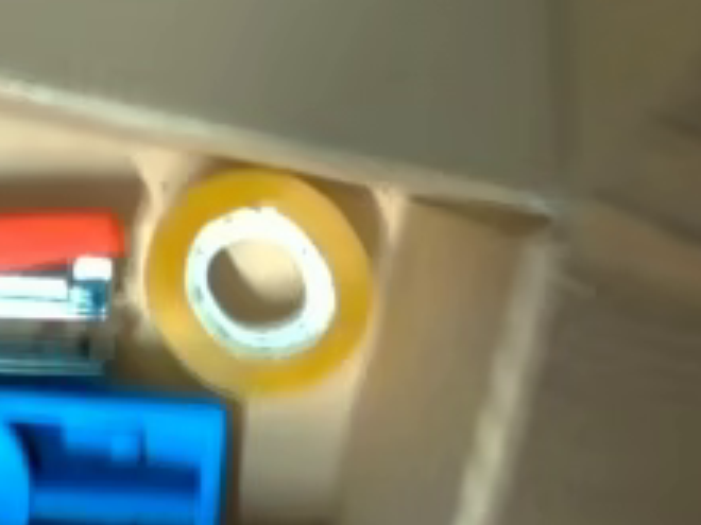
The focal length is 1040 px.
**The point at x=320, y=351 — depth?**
About 25.6 centimeters.

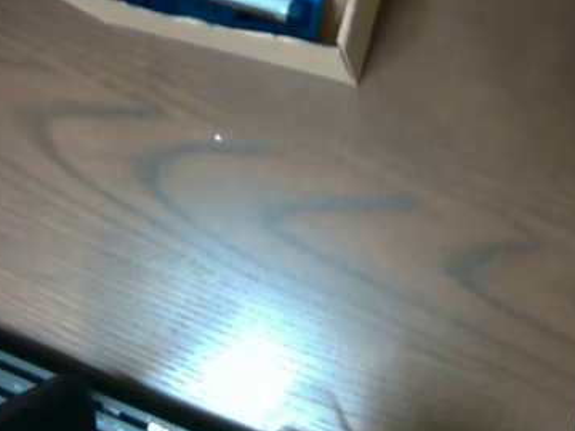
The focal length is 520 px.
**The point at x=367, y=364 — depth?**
About 36.8 centimeters.

